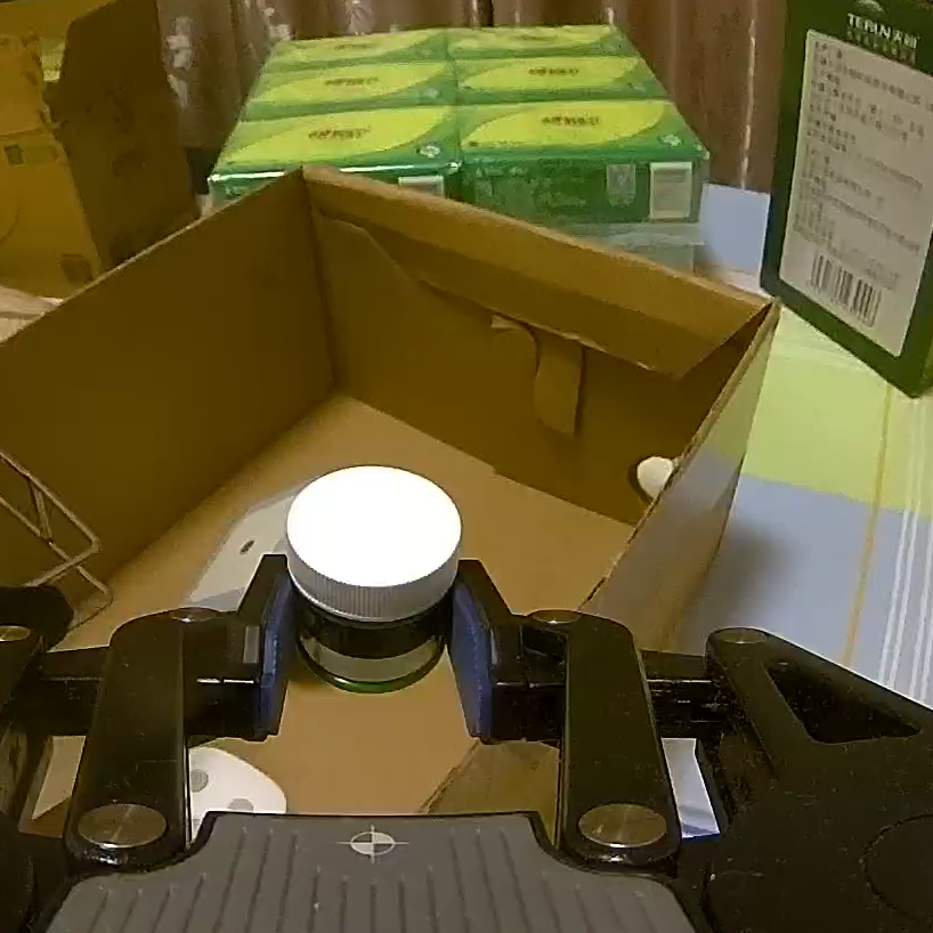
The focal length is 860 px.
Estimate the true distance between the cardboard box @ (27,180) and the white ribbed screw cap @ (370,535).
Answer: 107.3 centimeters
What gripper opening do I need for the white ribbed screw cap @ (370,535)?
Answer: 2.6 centimeters
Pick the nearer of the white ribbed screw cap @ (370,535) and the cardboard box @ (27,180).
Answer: The white ribbed screw cap
